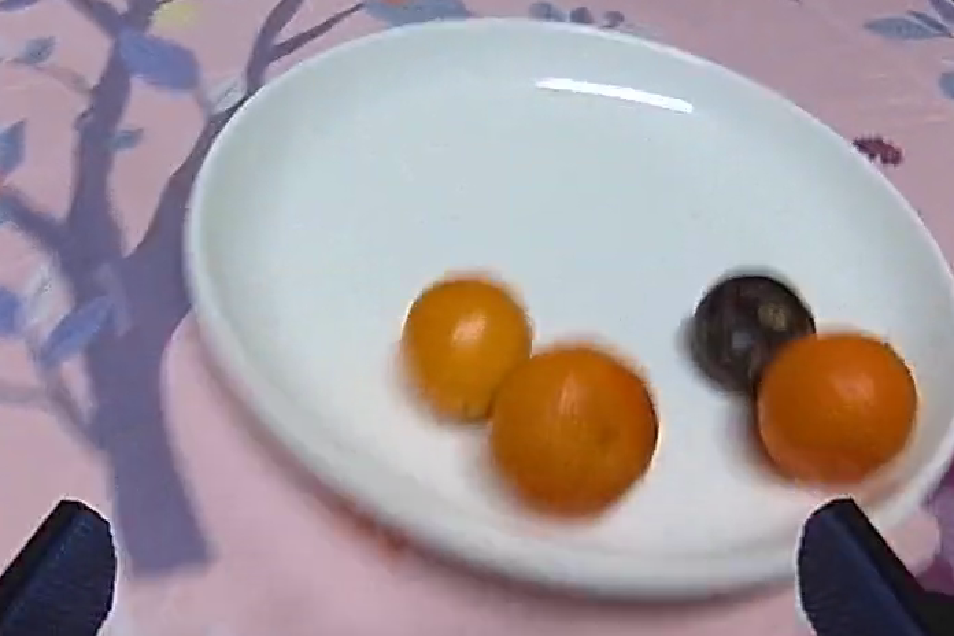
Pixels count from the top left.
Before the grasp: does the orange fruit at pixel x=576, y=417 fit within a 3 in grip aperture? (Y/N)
Y
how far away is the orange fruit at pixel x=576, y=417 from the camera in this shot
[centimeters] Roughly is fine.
19 cm
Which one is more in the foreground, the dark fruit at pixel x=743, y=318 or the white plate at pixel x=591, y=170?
the dark fruit
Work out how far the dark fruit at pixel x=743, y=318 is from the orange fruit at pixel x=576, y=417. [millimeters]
81 mm
